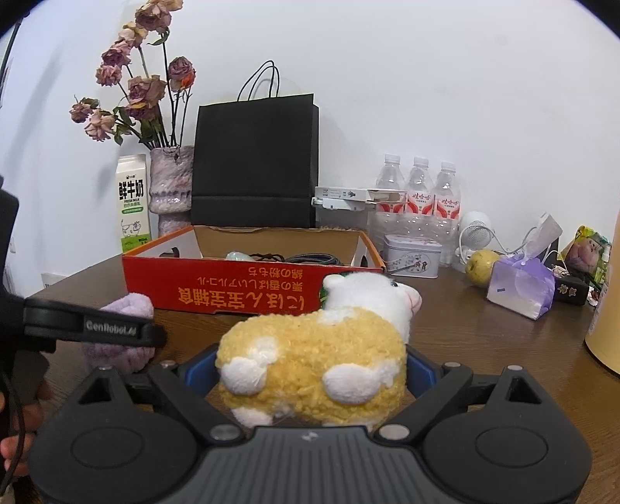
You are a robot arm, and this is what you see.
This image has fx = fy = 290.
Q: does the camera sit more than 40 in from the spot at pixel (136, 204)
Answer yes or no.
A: No
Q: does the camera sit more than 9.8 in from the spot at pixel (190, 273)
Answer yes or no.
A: Yes
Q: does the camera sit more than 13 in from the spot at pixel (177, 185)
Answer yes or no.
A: Yes
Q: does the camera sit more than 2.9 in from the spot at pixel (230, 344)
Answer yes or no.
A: Yes
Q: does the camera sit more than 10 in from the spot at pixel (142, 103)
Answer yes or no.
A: Yes
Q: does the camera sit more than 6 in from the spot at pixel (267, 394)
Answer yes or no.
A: No
